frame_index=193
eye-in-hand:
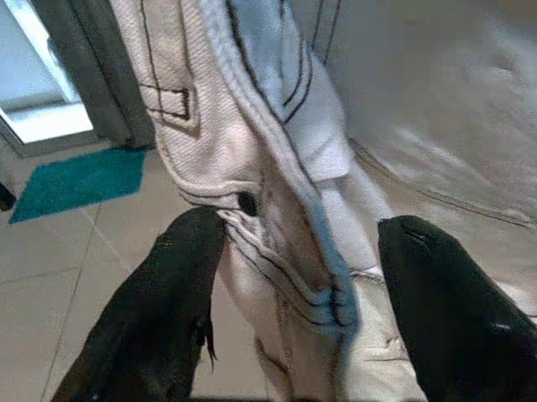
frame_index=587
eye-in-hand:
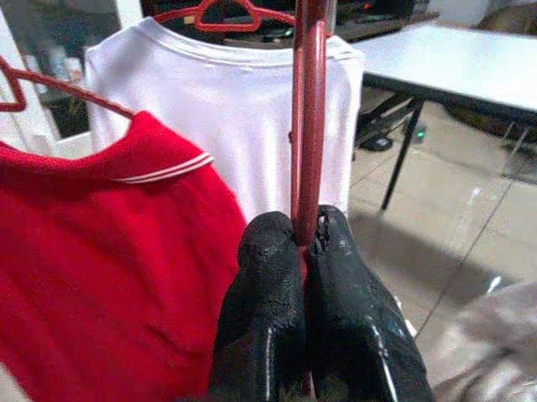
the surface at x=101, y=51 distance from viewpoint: 16.2 inches.
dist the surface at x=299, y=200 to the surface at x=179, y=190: 9.8 inches.
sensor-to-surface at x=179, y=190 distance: 12.2 inches.
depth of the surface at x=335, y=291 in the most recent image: 2.6 inches.
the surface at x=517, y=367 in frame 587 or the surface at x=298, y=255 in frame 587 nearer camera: The surface at x=298, y=255 in frame 587.
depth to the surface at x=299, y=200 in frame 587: 3.1 inches.
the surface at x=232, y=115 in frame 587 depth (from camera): 18.9 inches.
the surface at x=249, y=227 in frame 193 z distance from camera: 4.2 inches.
